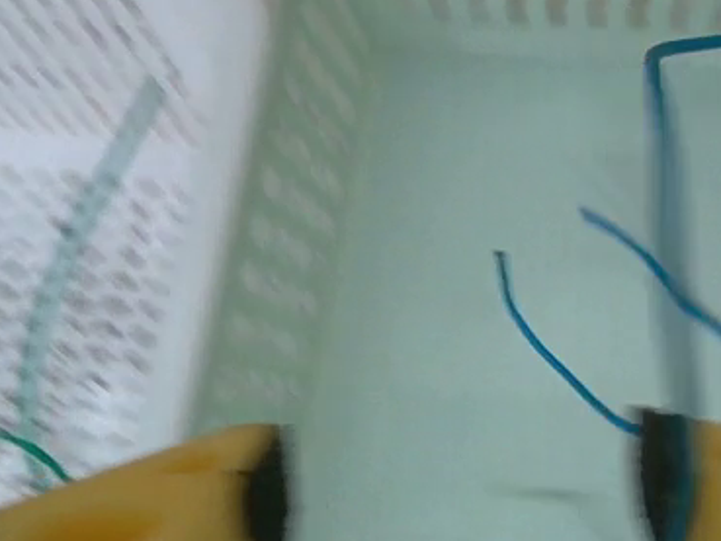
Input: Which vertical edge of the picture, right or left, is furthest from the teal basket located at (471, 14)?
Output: Left.
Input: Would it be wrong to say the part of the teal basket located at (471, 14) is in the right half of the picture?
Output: No.
